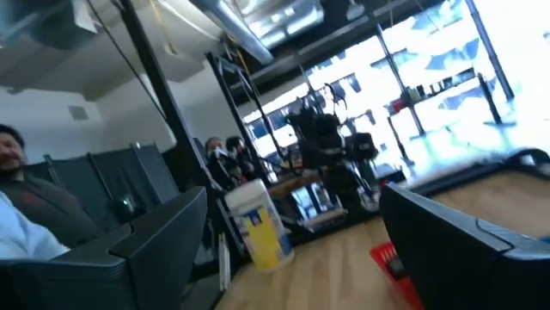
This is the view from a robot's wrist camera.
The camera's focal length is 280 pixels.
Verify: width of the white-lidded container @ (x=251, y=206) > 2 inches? yep
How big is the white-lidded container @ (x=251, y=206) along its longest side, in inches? about 8.5 inches
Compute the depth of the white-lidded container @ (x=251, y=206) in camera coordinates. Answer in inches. about 26.4 inches
